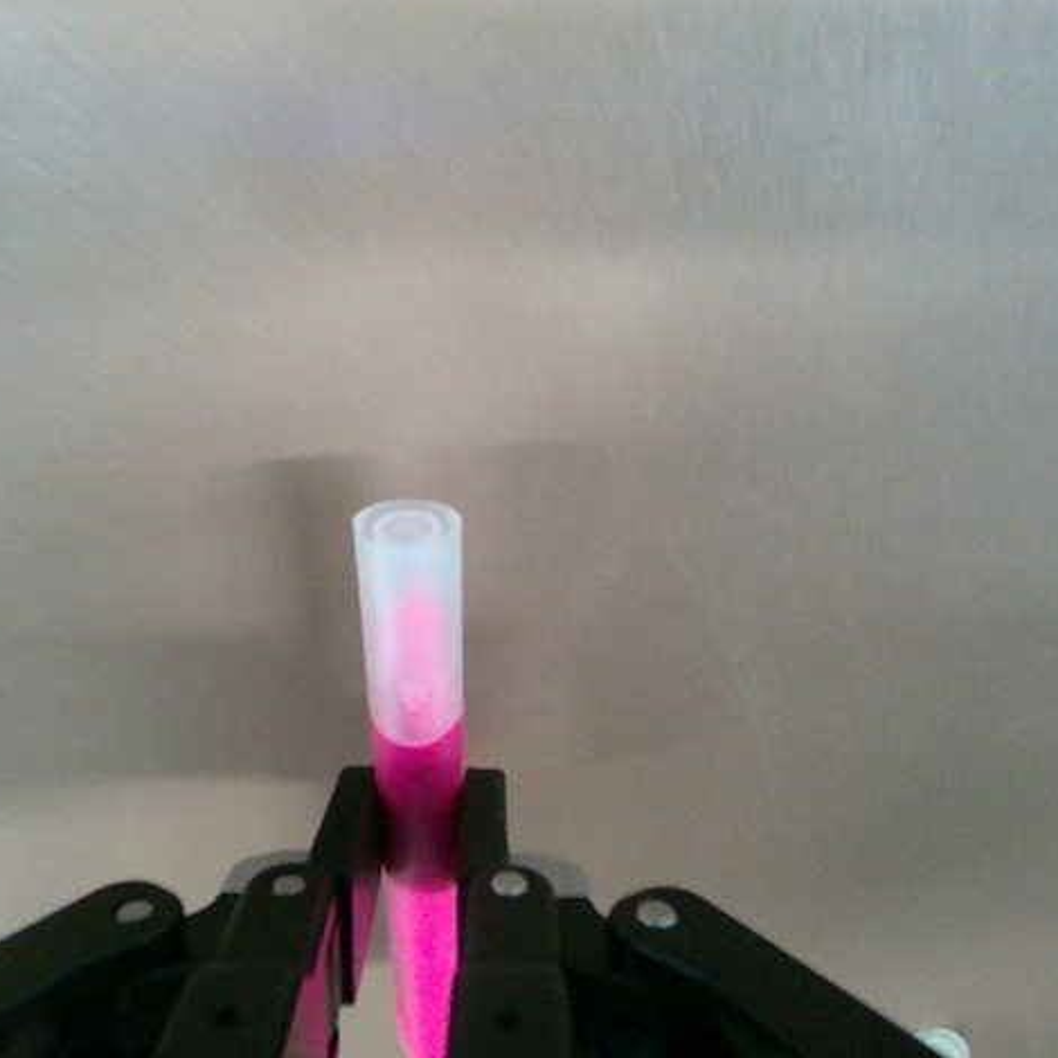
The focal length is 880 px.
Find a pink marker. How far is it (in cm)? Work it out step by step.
Position in the image: (406, 539)
Endpoints: (376, 779), (462, 778)
Apparent span = √((462 - 376)² + (779 - 778)²) = 86 px
Physical span ≈ 1.4 cm
Distance from the camera = focal length × physical span / apparent span = 880 × 1.4 / 86 = 14.3 cm
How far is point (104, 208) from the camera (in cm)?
13.8
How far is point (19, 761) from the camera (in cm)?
18.5
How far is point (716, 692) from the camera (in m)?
0.188
